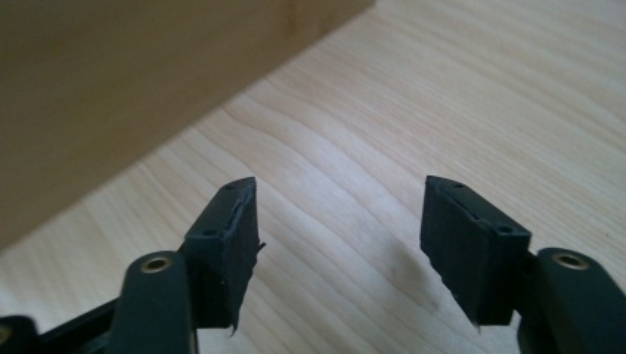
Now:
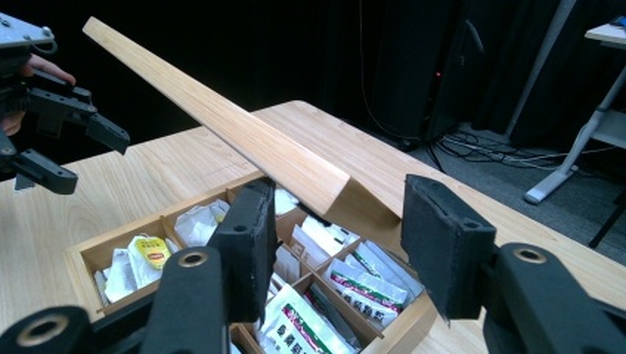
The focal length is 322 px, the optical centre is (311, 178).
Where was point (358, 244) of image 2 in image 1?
out of view
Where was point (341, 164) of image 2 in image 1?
out of view
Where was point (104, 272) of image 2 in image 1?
out of view
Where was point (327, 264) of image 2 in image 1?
out of view
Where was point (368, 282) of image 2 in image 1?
out of view
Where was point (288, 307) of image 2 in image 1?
out of view
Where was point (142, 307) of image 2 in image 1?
on the gripper
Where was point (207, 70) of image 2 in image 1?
out of view
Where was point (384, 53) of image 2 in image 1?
out of view
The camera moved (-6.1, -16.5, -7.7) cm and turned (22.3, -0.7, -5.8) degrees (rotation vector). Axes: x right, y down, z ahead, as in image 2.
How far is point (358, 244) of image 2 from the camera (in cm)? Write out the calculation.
Match in image 1: out of view, so can't triangulate
Depth ≈ 28.3 cm
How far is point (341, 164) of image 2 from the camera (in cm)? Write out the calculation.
Match in image 1: out of view, so can't triangulate
Depth ≈ 52.1 cm
